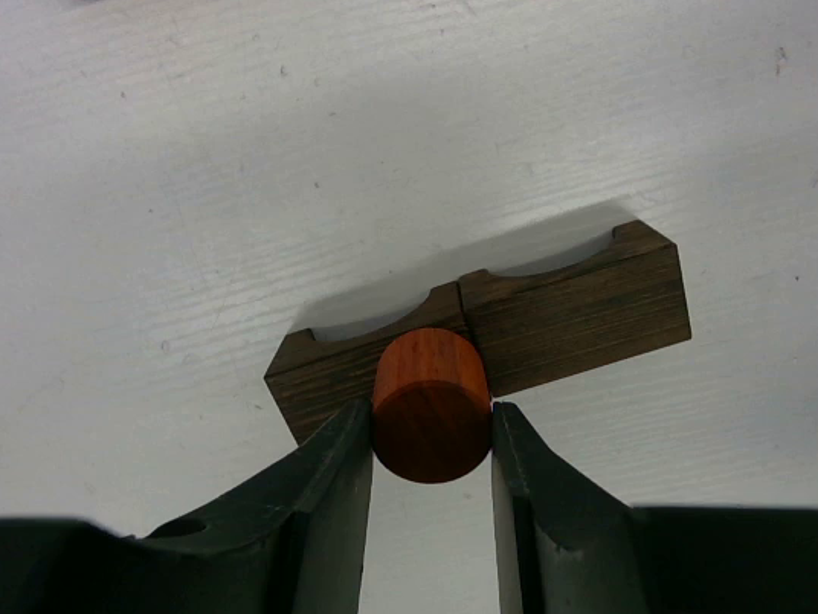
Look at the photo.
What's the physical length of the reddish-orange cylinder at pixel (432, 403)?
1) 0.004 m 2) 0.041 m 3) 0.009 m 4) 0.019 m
2
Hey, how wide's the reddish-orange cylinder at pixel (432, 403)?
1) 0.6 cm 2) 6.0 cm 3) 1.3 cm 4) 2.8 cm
4
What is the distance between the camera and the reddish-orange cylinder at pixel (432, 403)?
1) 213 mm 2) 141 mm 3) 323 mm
2
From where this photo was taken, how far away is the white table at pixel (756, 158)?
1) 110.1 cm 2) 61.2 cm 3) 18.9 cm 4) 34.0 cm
3
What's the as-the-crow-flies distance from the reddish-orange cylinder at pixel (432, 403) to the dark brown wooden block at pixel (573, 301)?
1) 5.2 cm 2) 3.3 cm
1
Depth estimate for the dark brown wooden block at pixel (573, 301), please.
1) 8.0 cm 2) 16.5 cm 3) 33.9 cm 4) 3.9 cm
2
